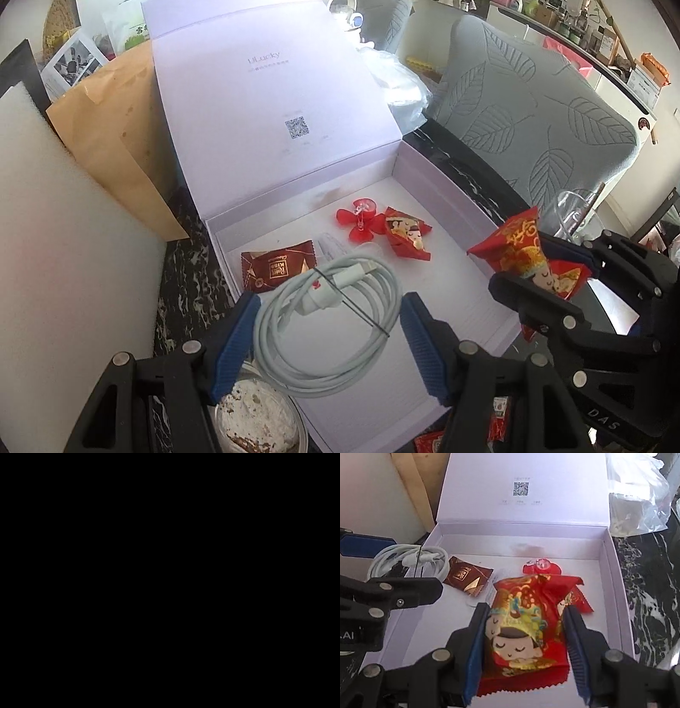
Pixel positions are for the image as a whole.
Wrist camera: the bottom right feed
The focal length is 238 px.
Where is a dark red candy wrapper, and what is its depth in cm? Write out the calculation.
Pixel: (467, 576)
Edge pixels: (462, 591), (471, 563)
Apparent size = √((471 - 462)² + (591 - 563)²) = 29 px
Real size ≈ 3.7 cm
Depth = focal length × real size / apparent size = 238 × 3.7 / 29 = 30.4 cm
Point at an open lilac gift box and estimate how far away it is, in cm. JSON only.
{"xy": [614, 585], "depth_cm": 23.2}
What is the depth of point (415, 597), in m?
0.127
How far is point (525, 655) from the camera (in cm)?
9.0
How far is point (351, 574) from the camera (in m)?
0.279
